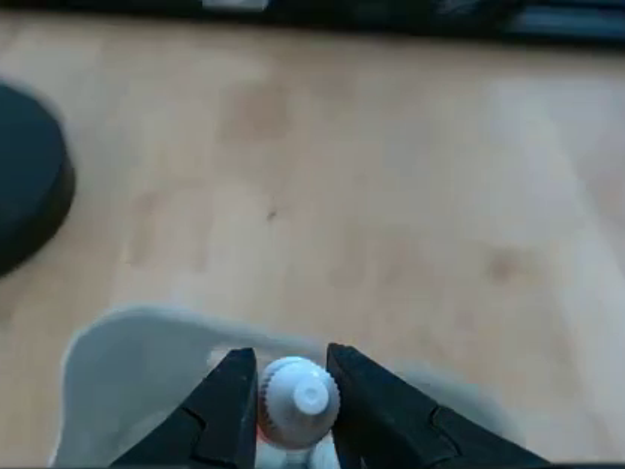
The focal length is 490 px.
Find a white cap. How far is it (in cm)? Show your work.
Location: (296, 390)
Edges: (299, 357), (299, 448)
Span in pixels = 448 − 357 = 91 px
Real span ≈ 1.7 cm
Distance = focal length × real span / span in pixels = 490 × 1.7 / 91 = 9.2 cm
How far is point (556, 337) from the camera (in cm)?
24.1
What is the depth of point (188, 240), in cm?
26.5
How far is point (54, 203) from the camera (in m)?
0.25
